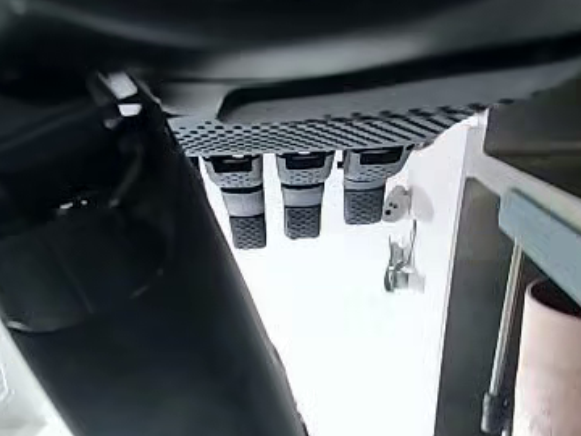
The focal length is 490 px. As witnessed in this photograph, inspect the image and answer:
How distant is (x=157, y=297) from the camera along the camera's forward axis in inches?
2.14

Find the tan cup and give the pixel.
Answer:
(564, 389)

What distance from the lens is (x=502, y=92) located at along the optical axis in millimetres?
67

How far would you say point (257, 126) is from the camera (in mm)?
82

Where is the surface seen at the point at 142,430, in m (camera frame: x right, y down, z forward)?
(-0.019, 0.027, 0.059)

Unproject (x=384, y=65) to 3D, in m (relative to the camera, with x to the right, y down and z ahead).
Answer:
(0.010, -0.017, 0.059)

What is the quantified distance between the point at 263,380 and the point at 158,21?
0.045 m

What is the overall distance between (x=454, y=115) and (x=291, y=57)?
0.033 m

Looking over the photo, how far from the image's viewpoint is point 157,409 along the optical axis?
0.190 ft

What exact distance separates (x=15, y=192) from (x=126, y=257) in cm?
1.6

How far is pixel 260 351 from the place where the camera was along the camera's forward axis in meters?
0.064

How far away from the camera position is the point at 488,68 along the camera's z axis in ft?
0.200

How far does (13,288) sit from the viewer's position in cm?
5.2

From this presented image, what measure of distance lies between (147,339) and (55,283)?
12mm

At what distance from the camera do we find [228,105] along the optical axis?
0.213 ft
